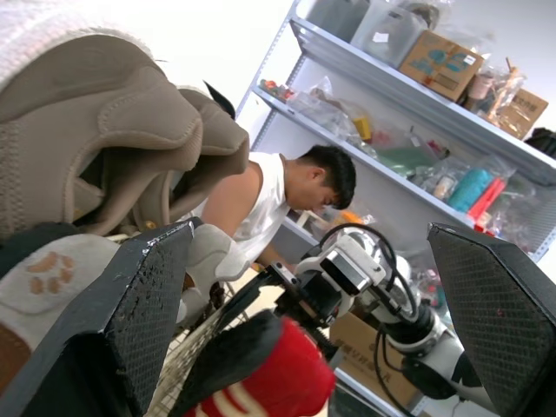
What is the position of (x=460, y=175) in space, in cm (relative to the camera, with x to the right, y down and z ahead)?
(76.9, -13.7, 144.8)

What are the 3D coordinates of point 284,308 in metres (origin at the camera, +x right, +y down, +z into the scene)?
(0.004, 0.084, 0.285)

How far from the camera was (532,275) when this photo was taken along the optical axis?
68 millimetres

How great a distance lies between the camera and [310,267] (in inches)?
11.60

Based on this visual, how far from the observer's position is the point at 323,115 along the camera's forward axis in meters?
1.489

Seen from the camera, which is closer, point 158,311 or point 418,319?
point 158,311

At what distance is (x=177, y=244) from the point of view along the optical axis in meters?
0.092

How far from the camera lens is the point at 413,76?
138.3cm

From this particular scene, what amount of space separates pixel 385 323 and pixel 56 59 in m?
0.400

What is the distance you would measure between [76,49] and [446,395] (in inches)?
18.85

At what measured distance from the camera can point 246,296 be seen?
28.2 centimetres

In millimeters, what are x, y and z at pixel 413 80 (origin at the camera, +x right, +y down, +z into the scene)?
(541, -520, 1384)

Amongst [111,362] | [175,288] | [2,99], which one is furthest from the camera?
[2,99]

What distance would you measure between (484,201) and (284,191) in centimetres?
84.6

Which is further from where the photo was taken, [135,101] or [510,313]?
[135,101]

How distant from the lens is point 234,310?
27.8cm

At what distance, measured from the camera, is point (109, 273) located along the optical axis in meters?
0.068

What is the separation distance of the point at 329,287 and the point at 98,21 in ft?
0.763

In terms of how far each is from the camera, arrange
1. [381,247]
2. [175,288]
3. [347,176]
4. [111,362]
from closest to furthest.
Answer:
[111,362]
[175,288]
[381,247]
[347,176]

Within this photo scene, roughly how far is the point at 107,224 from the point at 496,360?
0.548ft

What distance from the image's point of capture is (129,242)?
0.252ft

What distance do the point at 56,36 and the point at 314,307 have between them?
22.9 cm

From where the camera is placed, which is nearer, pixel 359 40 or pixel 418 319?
pixel 418 319
